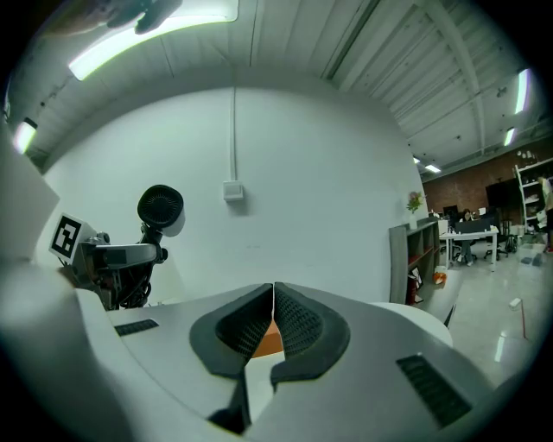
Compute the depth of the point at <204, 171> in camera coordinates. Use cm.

60.9

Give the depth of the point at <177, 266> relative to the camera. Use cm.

52.9

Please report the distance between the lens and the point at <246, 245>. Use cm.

60.4

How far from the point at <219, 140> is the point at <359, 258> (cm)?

108.2

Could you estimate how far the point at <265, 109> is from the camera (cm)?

72.1

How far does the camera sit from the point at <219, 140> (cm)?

64.3

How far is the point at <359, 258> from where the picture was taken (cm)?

71.2

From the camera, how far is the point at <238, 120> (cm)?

67.6

